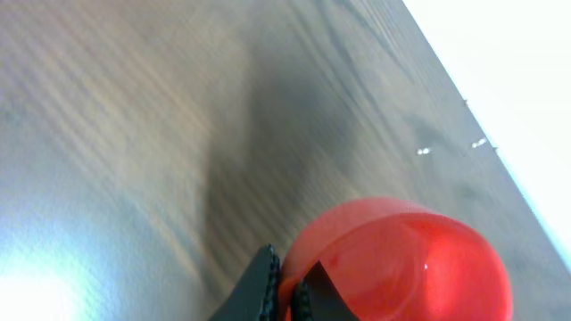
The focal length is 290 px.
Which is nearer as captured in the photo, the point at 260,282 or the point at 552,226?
the point at 260,282

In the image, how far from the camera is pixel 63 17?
0.18 m

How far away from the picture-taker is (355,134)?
26.9 cm

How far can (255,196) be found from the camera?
0.22m

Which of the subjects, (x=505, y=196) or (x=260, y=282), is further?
(x=505, y=196)

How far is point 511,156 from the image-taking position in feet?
1.20

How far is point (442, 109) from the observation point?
12.92 inches

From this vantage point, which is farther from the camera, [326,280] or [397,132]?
[397,132]

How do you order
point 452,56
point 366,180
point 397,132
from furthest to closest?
point 452,56, point 397,132, point 366,180

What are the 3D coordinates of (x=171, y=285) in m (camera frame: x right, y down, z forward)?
(-0.075, 0.081, 0.186)

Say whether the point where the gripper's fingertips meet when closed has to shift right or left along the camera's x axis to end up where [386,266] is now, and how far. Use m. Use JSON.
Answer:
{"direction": "right", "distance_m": 0.037}

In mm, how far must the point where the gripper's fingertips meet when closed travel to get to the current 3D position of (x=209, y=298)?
126

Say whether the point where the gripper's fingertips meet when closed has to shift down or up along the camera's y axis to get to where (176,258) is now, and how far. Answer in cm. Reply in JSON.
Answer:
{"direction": "down", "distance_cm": 3.0}

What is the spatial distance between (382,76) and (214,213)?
21.4 cm

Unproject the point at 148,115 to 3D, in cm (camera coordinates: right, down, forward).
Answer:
(-9.5, -3.1, 19.6)

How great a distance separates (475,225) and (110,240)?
0.35 meters

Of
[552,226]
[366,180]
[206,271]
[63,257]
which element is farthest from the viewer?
[552,226]

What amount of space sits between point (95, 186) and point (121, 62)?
84mm

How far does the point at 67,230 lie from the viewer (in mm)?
167

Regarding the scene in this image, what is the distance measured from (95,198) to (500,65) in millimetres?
389

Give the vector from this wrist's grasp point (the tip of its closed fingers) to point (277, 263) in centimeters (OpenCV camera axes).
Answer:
(-0.2, -0.4, -1.2)

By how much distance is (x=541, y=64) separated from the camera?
0.28 m

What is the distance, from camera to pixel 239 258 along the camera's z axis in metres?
0.21

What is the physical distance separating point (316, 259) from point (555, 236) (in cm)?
47.3

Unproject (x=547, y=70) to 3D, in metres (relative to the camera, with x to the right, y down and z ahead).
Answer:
(0.255, -0.089, 0.283)

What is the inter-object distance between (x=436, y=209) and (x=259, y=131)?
20.4 cm

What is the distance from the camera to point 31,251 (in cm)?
15.9
